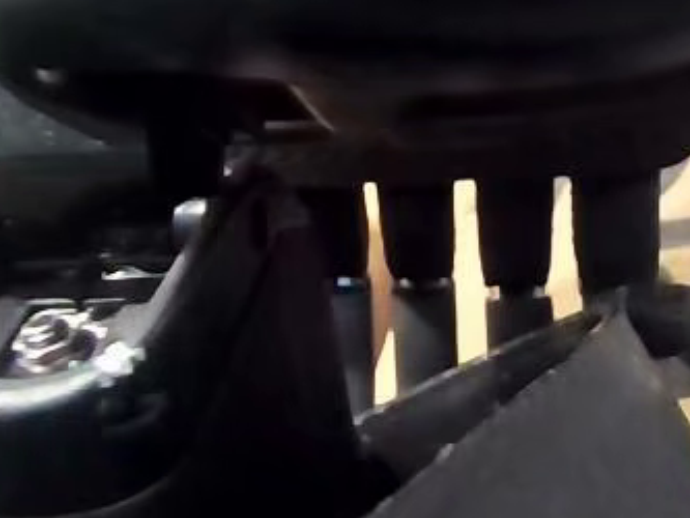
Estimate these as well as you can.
Q: Estimate the distance from the camera to point <545, 121>. Answer in mm. Leave out the unit.
A: 66
Q: Give me the range from the camera to point <500, 148>. Answer in mm. Leave out the unit.
A: 73
Q: Tell me how far into the scene point <535, 508> sits, measured from the camera. Answer in mm. Leave out the unit.
A: 56
